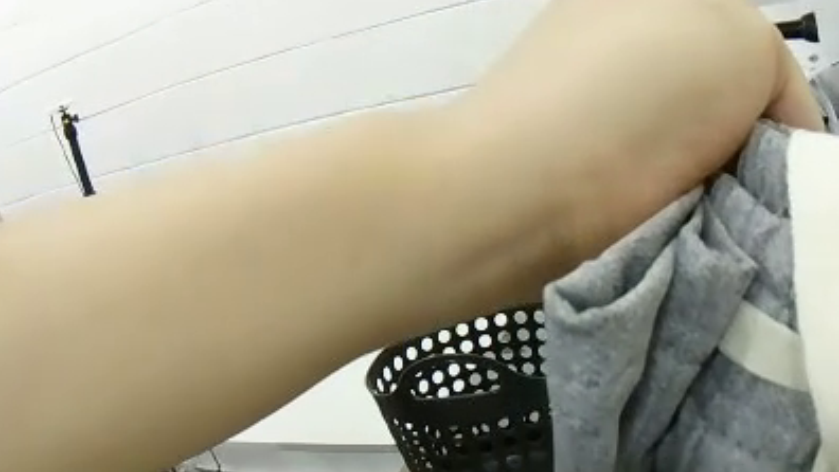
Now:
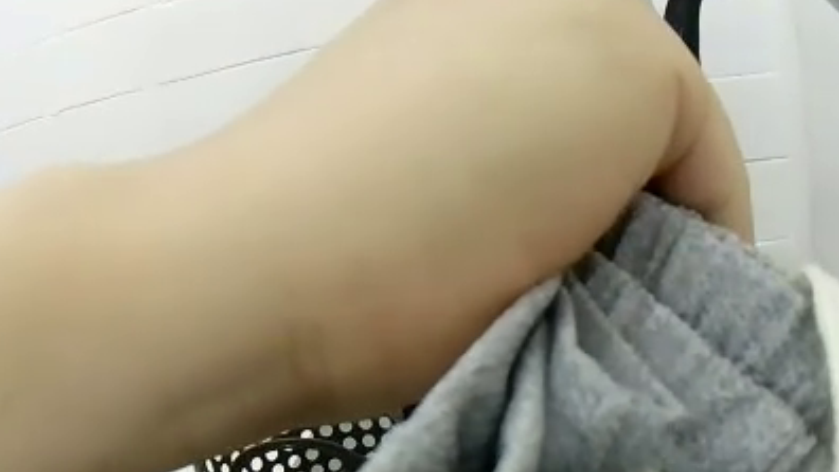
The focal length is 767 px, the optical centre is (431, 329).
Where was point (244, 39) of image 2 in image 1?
out of view
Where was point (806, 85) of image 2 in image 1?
out of view
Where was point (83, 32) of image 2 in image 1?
out of view
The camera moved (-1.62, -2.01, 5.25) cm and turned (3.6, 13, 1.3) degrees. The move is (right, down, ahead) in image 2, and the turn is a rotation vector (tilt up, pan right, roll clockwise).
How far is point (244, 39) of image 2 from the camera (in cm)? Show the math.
Same point in image 1: out of view, so can't triangulate
Estimated depth ~ 162.1 cm
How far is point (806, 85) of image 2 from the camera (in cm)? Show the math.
Same point in image 1: out of view, so can't triangulate
Estimated depth ~ 146.7 cm
